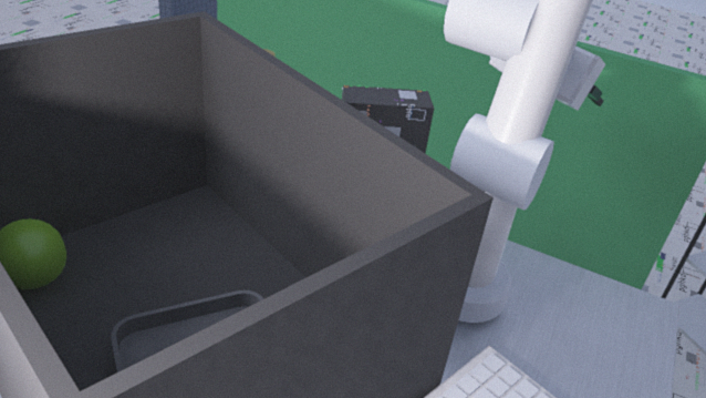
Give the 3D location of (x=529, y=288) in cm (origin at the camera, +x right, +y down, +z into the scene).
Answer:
(19.9, 10.1, 70.1)

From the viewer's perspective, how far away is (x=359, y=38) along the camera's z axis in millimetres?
1089

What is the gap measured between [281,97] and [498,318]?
12.58 inches

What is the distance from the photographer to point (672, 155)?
94.0 centimetres

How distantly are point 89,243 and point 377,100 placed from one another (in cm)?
34.5

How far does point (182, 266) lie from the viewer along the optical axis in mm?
672

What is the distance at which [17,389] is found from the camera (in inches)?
15.61

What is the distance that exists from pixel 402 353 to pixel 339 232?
154mm

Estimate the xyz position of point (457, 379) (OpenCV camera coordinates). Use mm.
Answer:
(96, 165, 572)

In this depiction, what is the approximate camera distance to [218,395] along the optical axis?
0.34 meters

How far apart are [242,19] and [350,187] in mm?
732

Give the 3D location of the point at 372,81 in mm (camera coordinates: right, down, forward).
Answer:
(35, -210, 1120)

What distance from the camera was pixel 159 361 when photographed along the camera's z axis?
0.31 m

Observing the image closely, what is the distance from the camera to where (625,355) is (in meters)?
0.63

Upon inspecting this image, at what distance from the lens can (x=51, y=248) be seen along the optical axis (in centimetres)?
60.2

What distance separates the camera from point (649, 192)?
3.233 feet

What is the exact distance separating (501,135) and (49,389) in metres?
0.40
